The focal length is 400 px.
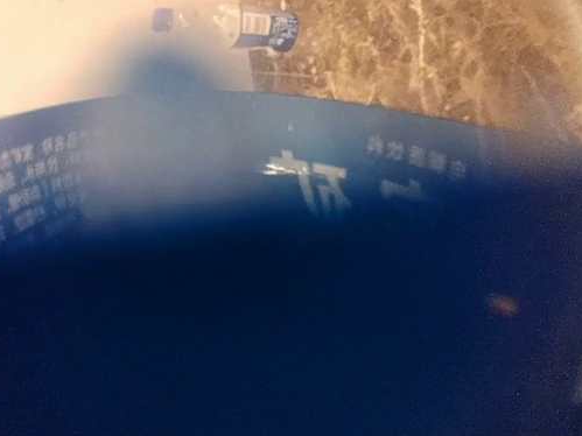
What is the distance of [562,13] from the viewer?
0.800 ft

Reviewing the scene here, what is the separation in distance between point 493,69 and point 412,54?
10.2cm

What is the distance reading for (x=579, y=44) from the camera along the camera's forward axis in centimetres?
24.0

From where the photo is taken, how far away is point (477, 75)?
32.9cm

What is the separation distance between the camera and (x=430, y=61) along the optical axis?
1.216 feet

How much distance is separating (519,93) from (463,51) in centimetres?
7.2

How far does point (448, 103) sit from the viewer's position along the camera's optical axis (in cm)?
36.2

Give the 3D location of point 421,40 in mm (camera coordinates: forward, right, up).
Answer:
(375, 138, 184)

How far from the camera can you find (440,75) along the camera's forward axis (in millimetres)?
364

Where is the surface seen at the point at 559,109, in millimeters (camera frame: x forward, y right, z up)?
(267, 218, 88)

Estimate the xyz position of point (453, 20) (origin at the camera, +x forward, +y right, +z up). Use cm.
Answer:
(33.8, 16.1, 19.2)

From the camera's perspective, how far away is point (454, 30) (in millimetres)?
339

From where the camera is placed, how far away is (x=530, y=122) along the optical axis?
293 mm

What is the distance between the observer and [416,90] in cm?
39.4
